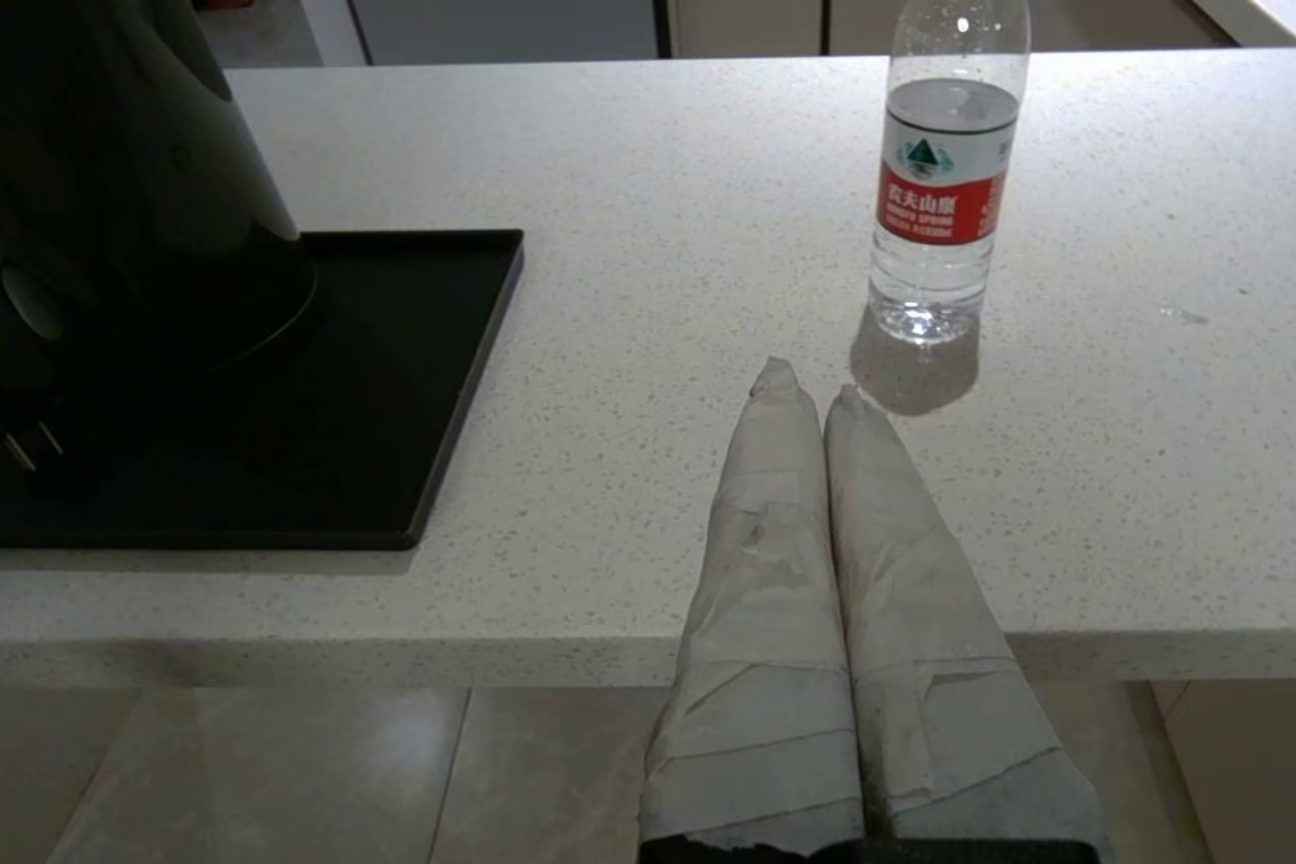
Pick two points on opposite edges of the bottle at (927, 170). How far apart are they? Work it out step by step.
Real span ≈ 5.8 cm
Opposite edges: (880, 165), (1005, 179)
Apparent span = √((1005 − 880)² + (179 − 165)²) = 126 px
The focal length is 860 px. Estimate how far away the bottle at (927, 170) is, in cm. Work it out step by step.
Distance from the camera = focal length × real span / apparent span = 860 × 5.8 / 126 = 39.6 cm
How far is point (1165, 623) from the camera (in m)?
0.338
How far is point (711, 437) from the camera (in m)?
0.413
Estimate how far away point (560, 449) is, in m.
0.408
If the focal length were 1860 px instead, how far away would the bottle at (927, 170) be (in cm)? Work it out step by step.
Distance from the camera = focal length × real span / apparent span = 1860 × 5.8 / 126 = 85.6 cm
